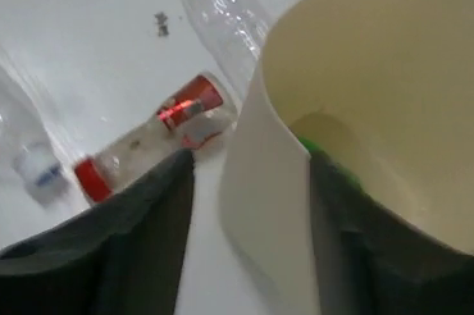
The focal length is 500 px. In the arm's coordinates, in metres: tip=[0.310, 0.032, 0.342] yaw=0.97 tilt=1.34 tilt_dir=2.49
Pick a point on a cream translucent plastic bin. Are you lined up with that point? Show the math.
Cream translucent plastic bin: at (446, 74)
Going straight down, the gripper lands at: (178, 283)
Error right in the picture ≈ 0.182 m
Error up in the picture ≈ 0.141 m
Picture right, in the arm's axes = (cos(yaw), sin(yaw)) = (cos(0.97), sin(0.97)) = (0.565, 0.825)
Picture up, in the arm's axes = (-sin(yaw), cos(yaw)) = (-0.825, 0.565)
Move = error right × picture right + error up × picture up = 0.182 × (0.565, 0.825) + 0.141 × (-0.825, 0.565) = (-0.013, 0.230) m
New position = tip + move = (0.310, 0.032) + (-0.013, 0.230) = (0.297, 0.262) m
Length of the move = √((-0.013)² + 0.230²) = 0.230 m
Lined up (within 0.02 m)? 0.230 ≥ 0.02, so no
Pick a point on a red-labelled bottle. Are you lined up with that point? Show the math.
Red-labelled bottle: at (199, 113)
Going straight down, the gripper lands at: (178, 283)
Error right in the picture ≈ 0.003 m
Error up in the picture ≈ 0.137 m
Picture right, in the arm's axes = (cos(yaw), sin(yaw)) = (cos(0.97), sin(0.97)) = (0.565, 0.825)
Picture up, in the arm's axes = (-sin(yaw), cos(yaw)) = (-0.825, 0.565)
Move = error right × picture right + error up × picture up = 0.003 × (0.565, 0.825) + 0.137 × (-0.825, 0.565) = (-0.111, 0.080) m
New position = tip + move = (0.310, 0.032) + (-0.111, 0.080) = (0.199, 0.112) m
Length of the move = √((-0.111)² + 0.080²) = 0.137 m
Lined up (within 0.02 m)? 0.137 ≥ 0.02, so no
